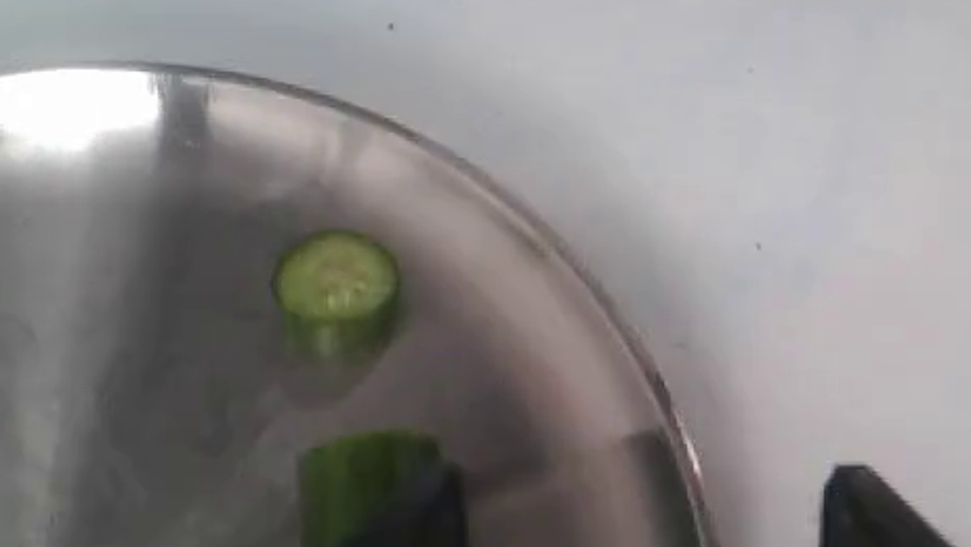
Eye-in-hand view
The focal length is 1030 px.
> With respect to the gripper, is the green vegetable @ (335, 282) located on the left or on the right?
The answer is left.
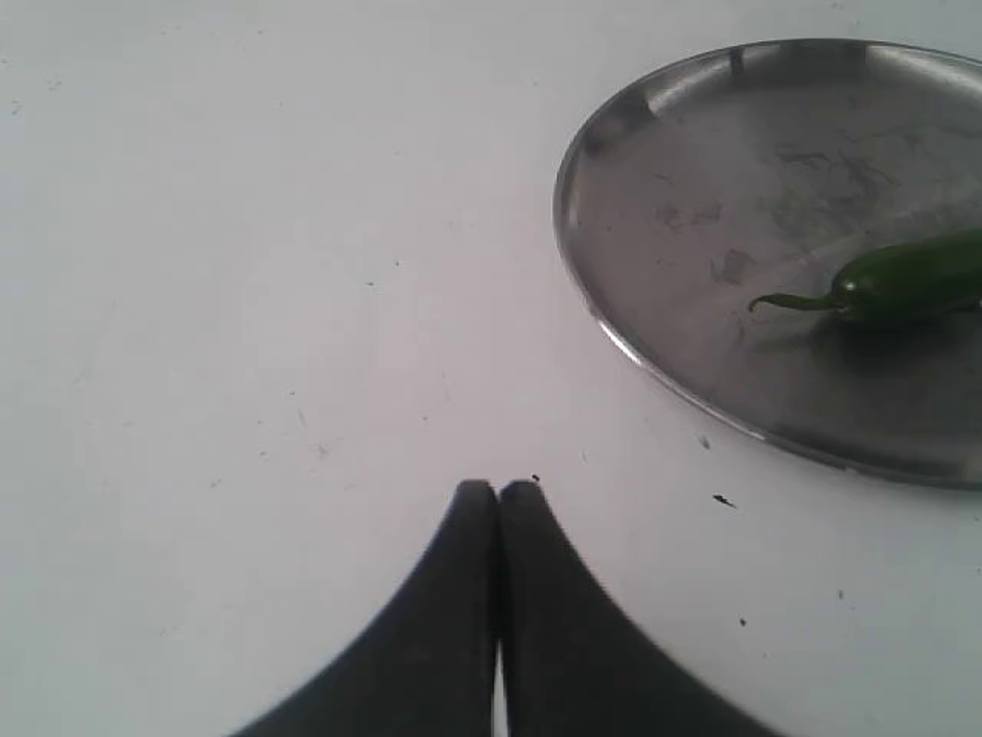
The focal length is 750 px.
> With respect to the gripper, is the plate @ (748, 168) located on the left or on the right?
The answer is right.
